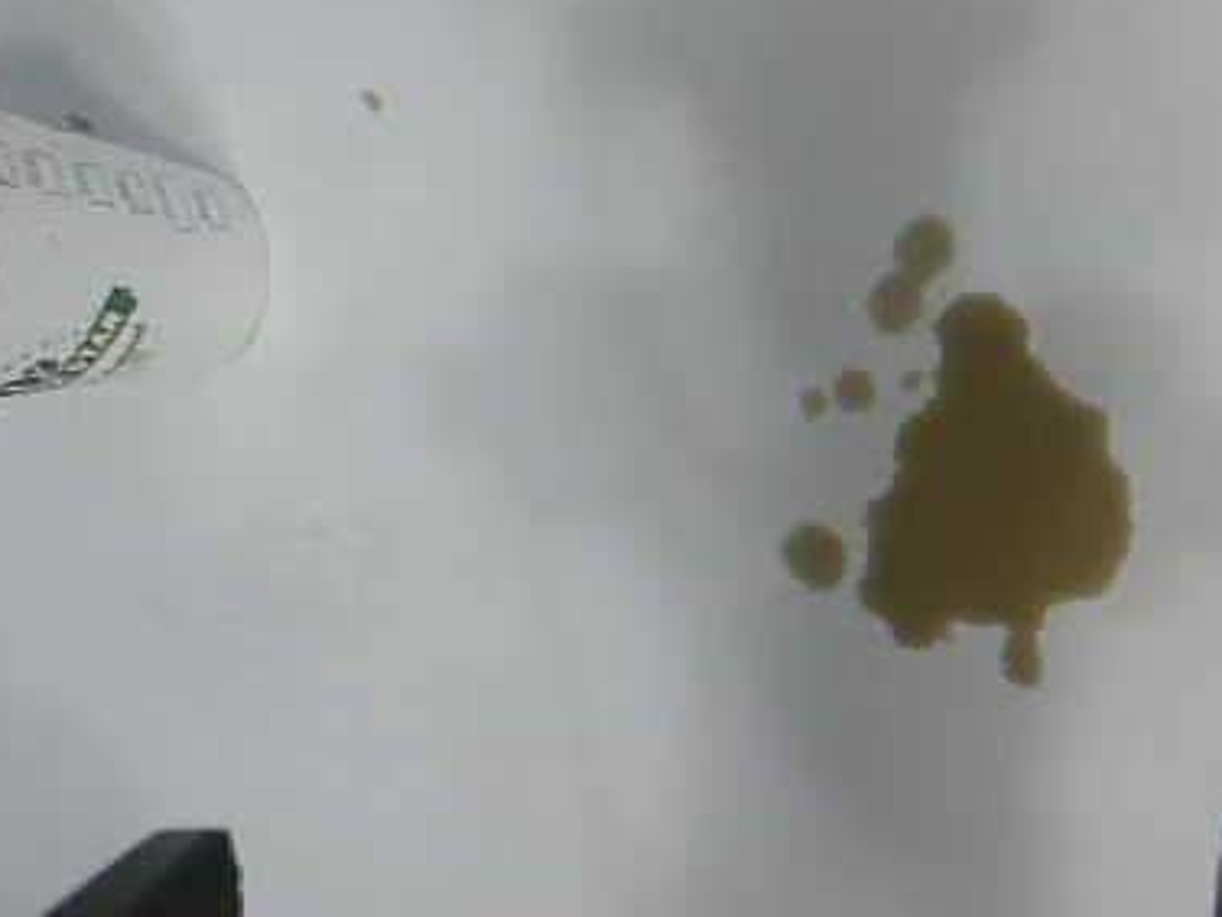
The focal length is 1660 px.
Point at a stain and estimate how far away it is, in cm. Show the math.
Pixel: (927, 242)
Edge pixels: (880, 330), (939, 218)
Span in the image = sqrt((939 - 880)^2 + (330 - 218)^2) = 127 px
Actual span ≈ 2.6 cm
Depth = focal length * actual span / span in the image = 1660 * 2.6 / 127 = 34.0 cm
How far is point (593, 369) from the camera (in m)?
0.395
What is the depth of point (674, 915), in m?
0.388
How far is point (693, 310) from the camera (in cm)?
37.9
